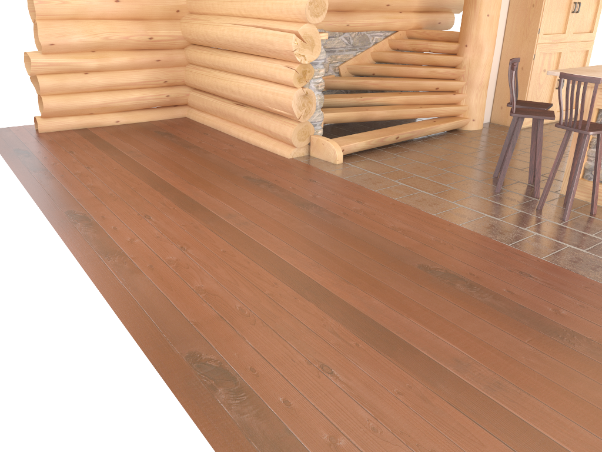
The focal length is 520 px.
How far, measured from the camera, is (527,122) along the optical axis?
860 cm

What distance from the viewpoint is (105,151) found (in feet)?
22.5

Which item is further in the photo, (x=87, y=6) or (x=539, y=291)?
(x=87, y=6)

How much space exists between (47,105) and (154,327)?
5693mm

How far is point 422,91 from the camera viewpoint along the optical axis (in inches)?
329

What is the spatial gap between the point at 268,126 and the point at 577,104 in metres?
3.75

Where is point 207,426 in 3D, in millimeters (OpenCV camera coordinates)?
(-445, 958, 2488)

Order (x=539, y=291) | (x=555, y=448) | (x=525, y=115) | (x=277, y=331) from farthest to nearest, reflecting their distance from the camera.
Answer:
(x=525, y=115), (x=539, y=291), (x=277, y=331), (x=555, y=448)

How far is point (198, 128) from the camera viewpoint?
26.9 ft

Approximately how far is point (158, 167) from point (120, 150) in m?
0.97

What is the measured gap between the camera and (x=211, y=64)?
26.0 feet

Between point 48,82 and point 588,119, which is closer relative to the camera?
point 588,119

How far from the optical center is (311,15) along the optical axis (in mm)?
6046

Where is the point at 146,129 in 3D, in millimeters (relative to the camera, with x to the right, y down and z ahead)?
(-2386, -1481, 8031)

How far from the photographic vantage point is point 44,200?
5.18 metres

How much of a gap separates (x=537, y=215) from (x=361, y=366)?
3022mm

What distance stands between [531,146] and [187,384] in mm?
4759

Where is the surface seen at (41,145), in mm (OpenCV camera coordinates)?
(-3522, -1089, 7074)

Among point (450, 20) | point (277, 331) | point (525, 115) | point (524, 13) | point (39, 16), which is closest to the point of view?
point (277, 331)

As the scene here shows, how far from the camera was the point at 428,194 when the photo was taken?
5.55 m

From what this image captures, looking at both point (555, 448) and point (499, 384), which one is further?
point (499, 384)

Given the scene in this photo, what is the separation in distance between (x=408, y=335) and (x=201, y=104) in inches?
250

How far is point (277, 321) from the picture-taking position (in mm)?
3311
